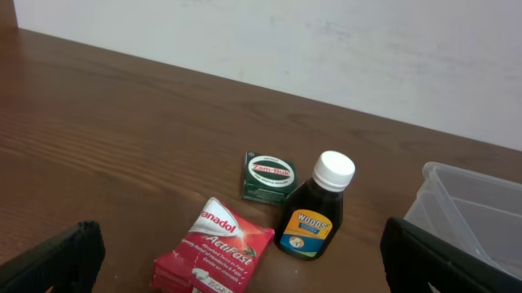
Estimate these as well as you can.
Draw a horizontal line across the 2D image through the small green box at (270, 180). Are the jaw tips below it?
yes

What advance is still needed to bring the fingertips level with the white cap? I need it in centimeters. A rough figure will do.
12 centimeters

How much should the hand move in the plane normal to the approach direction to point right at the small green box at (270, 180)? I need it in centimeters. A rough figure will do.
right 4 centimeters / down 13 centimeters

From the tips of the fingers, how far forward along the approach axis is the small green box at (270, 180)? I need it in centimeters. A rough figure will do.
21 centimeters

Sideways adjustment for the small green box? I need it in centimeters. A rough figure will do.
right 4 centimeters

